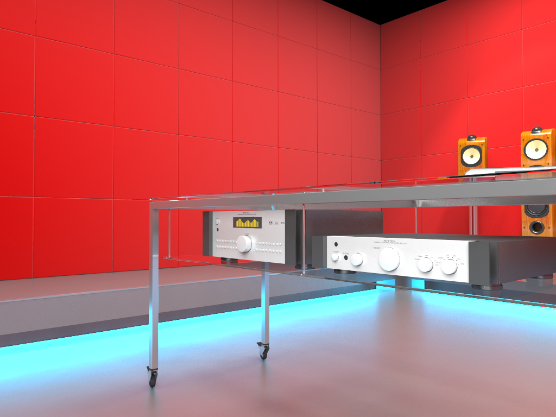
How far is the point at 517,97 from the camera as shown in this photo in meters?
4.19

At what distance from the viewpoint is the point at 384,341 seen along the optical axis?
2.41m

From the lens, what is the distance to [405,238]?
1.03 metres

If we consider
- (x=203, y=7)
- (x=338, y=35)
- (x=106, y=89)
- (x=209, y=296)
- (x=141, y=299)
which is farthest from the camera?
(x=338, y=35)

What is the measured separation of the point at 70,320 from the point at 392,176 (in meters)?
3.71

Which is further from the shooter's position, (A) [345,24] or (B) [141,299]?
(A) [345,24]

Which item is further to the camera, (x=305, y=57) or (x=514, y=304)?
(x=305, y=57)

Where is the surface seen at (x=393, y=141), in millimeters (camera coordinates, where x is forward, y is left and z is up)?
(5161, -1237, 713)

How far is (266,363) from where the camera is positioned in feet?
6.70

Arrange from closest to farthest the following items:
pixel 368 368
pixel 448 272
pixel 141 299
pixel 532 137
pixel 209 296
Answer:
1. pixel 448 272
2. pixel 368 368
3. pixel 141 299
4. pixel 209 296
5. pixel 532 137

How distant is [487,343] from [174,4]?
3121 millimetres

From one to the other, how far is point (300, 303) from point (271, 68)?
2091 millimetres

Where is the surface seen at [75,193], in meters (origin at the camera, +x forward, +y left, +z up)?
(3.13, 1.32, 0.10)

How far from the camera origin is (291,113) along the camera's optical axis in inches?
173

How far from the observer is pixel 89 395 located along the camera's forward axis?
168 centimetres

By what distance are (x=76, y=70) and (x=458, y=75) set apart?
3400 mm

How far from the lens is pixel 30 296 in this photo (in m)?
2.27

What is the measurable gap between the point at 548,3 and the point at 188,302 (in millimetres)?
3778

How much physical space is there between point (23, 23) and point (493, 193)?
308 cm

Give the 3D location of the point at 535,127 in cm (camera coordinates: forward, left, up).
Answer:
(357, -191, 60)

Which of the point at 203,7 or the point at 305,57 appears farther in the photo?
the point at 305,57

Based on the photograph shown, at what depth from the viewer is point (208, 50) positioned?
3823 mm

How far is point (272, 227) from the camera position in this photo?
4.26ft
